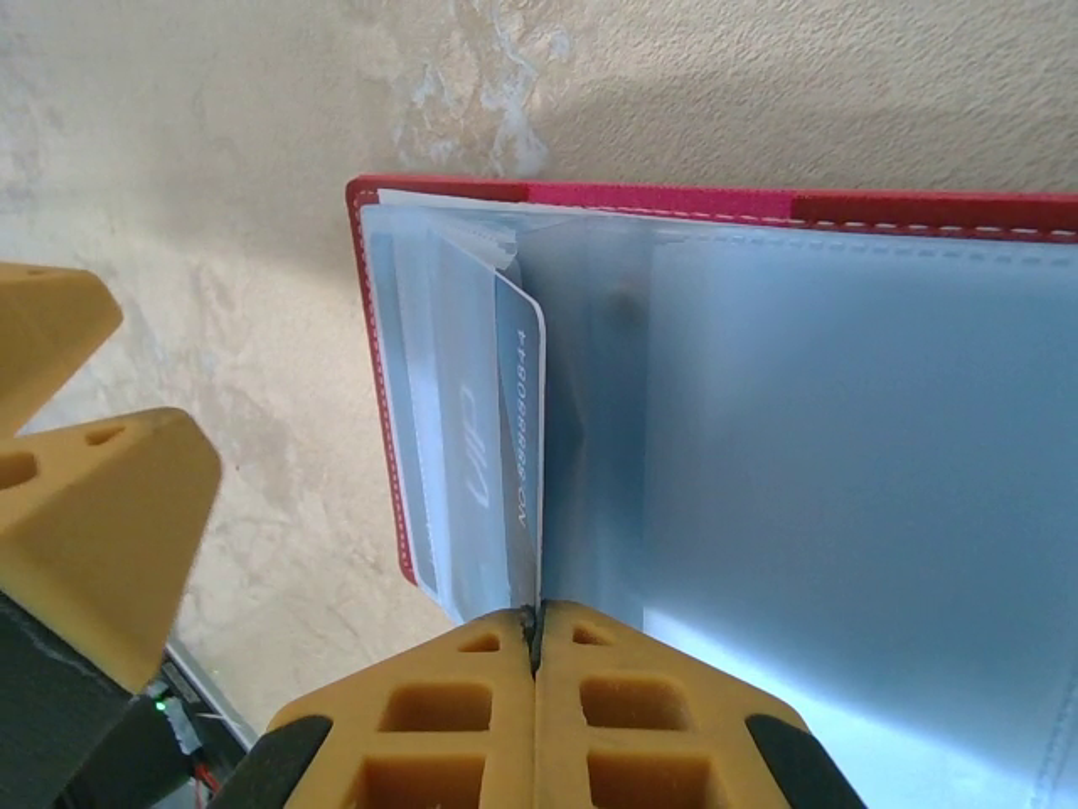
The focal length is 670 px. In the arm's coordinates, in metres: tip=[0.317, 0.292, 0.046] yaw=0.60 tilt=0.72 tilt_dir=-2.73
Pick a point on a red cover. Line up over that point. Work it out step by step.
Red cover: at (1013, 218)
Spot straight below the gripper: (655, 550)
Offset right in the picture ≈ 0.041 m
Offset up in the picture ≈ 0.058 m
Picture right, in the arm's axes = (cos(yaw), sin(yaw)) = (cos(0.60), sin(0.60)) = (0.825, 0.565)
Picture up, in the arm's axes = (-sin(yaw), cos(yaw)) = (-0.565, 0.825)
Move = offset right · picture right + offset up · picture up = 0.041 · (0.825, 0.565) + 0.058 · (-0.565, 0.825) = (0.001, 0.071) m
New position = tip + move = (0.317, 0.292) + (0.001, 0.071) = (0.318, 0.363) m
Length of the move = √(0.001² + 0.071²) = 0.071 m
Already lined up (within 0.02 m)? 0.071 ≥ 0.02, so no
